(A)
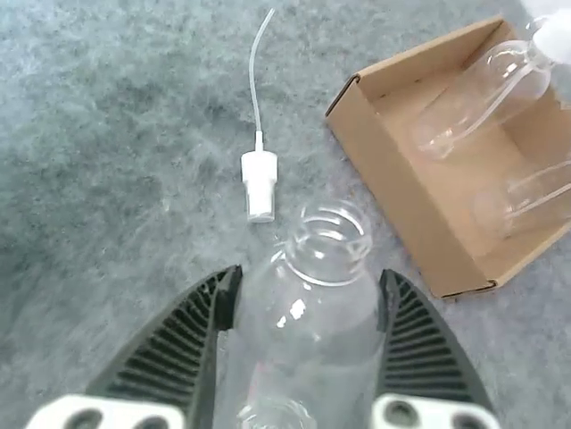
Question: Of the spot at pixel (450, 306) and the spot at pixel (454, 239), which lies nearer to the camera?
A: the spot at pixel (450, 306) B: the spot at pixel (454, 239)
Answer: B: the spot at pixel (454, 239)

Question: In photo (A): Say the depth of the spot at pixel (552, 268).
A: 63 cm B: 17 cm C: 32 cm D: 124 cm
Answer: C: 32 cm

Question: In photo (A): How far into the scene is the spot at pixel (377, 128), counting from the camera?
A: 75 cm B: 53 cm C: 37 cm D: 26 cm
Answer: D: 26 cm

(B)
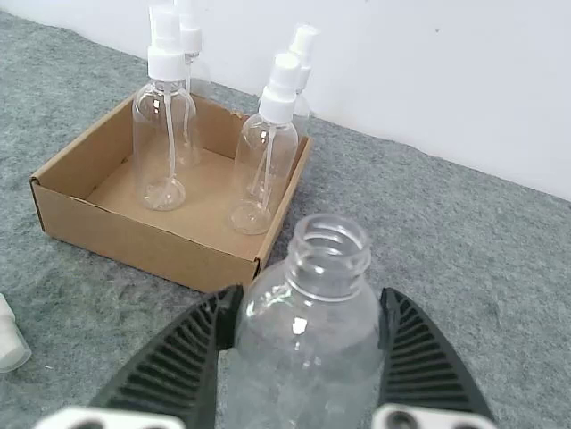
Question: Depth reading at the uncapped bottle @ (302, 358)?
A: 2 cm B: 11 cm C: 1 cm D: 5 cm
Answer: B: 11 cm

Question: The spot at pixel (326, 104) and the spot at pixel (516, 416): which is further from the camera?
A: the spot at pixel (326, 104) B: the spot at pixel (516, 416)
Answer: A: the spot at pixel (326, 104)

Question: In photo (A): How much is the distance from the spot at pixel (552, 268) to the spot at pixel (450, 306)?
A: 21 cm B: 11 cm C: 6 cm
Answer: B: 11 cm

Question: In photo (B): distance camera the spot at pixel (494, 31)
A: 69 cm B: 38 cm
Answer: B: 38 cm

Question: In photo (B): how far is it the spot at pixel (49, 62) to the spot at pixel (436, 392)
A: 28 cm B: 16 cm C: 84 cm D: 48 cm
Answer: D: 48 cm

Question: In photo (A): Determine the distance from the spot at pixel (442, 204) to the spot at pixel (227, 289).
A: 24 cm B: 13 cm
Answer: A: 24 cm

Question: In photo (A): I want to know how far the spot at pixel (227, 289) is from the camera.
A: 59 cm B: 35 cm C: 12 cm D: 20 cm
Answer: C: 12 cm

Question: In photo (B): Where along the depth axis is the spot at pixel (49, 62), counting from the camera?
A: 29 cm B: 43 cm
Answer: B: 43 cm

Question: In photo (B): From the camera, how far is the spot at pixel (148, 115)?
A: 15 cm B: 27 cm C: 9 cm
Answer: B: 27 cm

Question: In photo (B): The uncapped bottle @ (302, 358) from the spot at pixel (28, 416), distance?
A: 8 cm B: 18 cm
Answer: B: 18 cm

